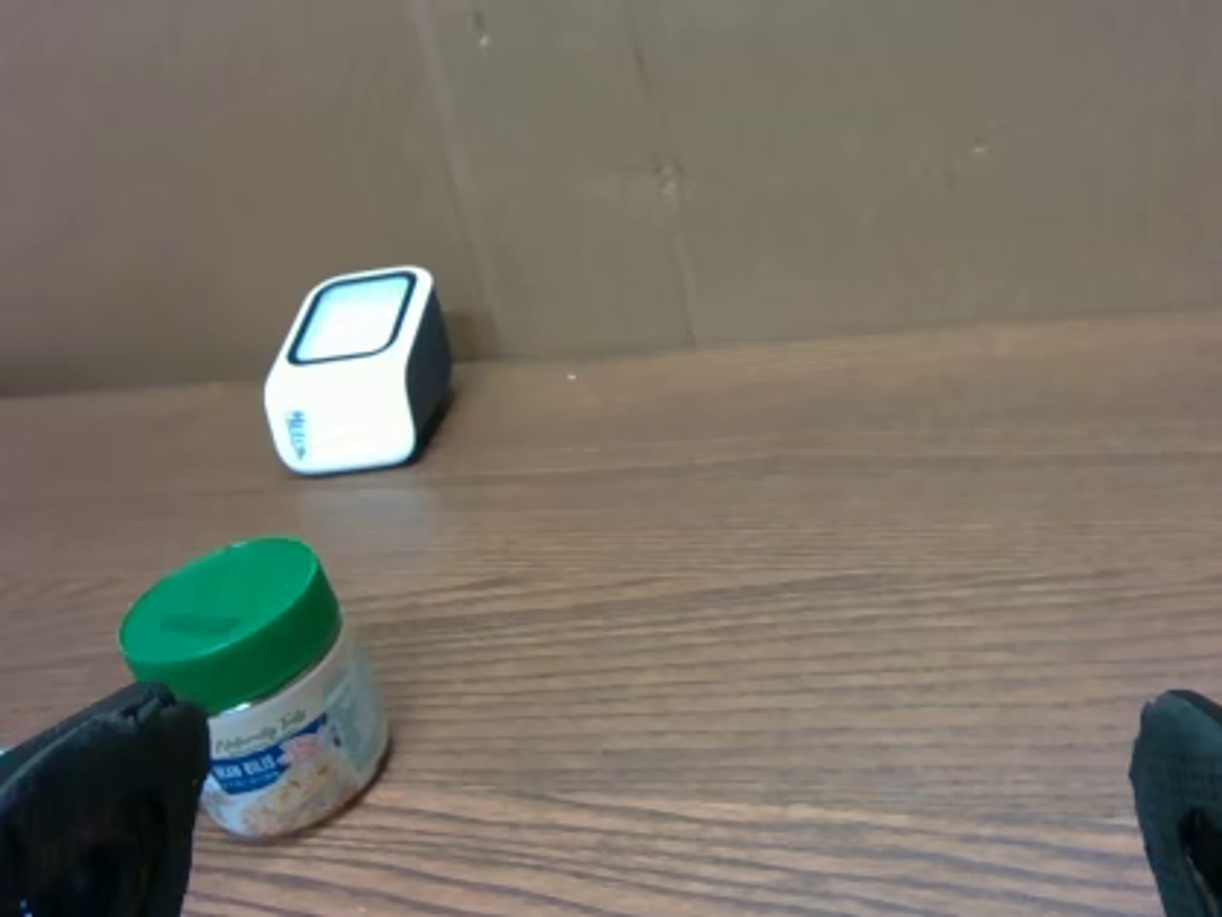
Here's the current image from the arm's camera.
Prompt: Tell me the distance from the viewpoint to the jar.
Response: 29.4 cm

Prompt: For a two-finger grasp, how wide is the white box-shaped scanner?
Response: 11.3 cm

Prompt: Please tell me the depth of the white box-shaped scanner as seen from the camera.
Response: 54.9 cm

